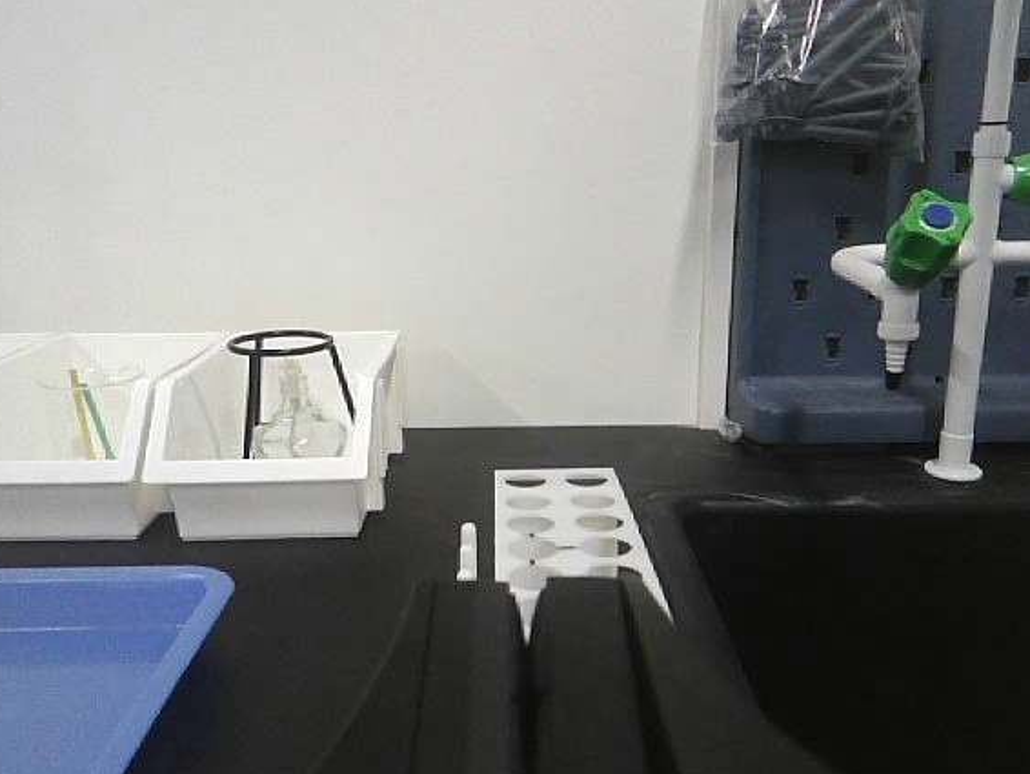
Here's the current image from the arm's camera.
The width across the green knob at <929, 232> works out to 4 cm.
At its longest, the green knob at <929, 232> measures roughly 5 cm.
